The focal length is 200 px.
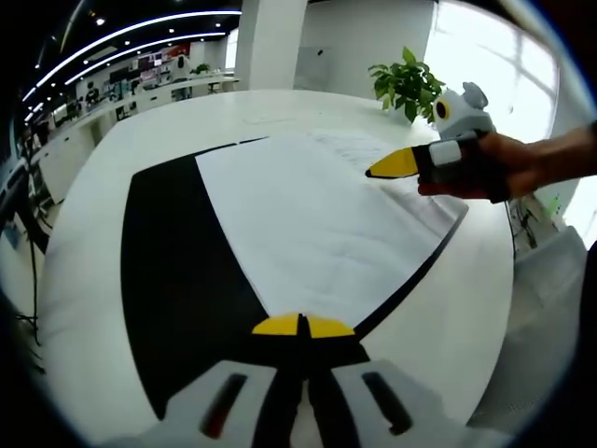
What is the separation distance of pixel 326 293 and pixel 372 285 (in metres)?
0.04

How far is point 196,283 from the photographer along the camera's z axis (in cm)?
12.9

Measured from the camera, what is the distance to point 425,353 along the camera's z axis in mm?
105

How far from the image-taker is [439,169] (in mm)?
161

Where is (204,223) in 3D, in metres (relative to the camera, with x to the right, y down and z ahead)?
(-0.091, 0.000, 0.171)

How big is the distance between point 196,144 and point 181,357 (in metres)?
0.33

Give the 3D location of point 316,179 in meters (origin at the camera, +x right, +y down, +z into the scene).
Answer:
(0.019, -0.054, 0.235)

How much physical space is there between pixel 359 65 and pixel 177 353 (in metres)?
3.18

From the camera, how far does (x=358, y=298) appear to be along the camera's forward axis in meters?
0.14

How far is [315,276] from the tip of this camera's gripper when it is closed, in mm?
36

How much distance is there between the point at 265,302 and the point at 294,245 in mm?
56

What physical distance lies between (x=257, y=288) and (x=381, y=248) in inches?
4.41

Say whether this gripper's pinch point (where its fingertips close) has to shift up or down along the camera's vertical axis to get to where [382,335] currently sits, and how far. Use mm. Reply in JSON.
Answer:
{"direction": "down", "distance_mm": 23}

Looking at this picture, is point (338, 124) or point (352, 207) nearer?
point (352, 207)

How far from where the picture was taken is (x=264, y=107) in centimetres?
52.0

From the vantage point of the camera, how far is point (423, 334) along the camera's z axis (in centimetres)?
11.7

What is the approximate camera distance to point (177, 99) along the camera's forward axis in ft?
9.64

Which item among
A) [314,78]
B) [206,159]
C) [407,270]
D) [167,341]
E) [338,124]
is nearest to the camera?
[167,341]

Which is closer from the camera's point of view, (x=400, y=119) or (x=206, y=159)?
(x=206, y=159)

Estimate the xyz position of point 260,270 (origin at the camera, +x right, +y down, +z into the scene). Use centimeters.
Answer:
(-3.1, 3.5, 14.4)

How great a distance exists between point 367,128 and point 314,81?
121.86 inches

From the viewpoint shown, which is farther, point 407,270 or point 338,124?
point 338,124

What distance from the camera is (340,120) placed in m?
0.50

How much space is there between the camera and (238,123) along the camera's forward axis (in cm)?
38.6

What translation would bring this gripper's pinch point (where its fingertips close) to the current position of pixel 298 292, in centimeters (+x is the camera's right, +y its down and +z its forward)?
(-0.6, -1.0, 1.9)

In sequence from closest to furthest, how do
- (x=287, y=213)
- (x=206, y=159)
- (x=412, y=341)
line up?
(x=412, y=341)
(x=287, y=213)
(x=206, y=159)

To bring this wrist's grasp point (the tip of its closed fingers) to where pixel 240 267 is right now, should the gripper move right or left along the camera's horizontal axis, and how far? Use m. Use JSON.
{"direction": "left", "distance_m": 0.051}
